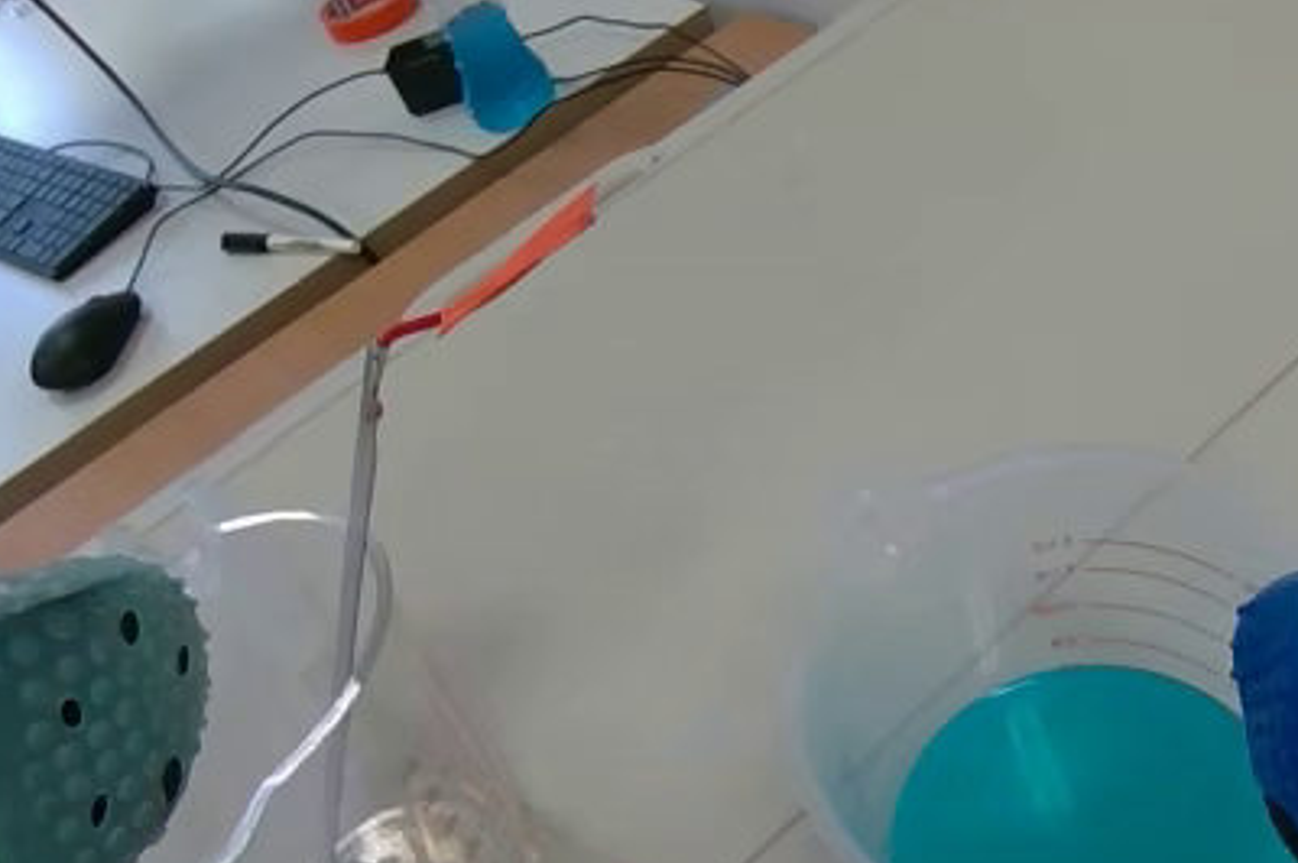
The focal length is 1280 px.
Taking depth into account, what's the distance between the blue solution seen at column 504, row 82 and the keyboard seen at column 14, row 202, in cm? Return JSON.

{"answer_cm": 48.5}

Quick check: width of the blue solution seen at column 504, row 82, in cm? Return JSON.

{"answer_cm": 5.9}

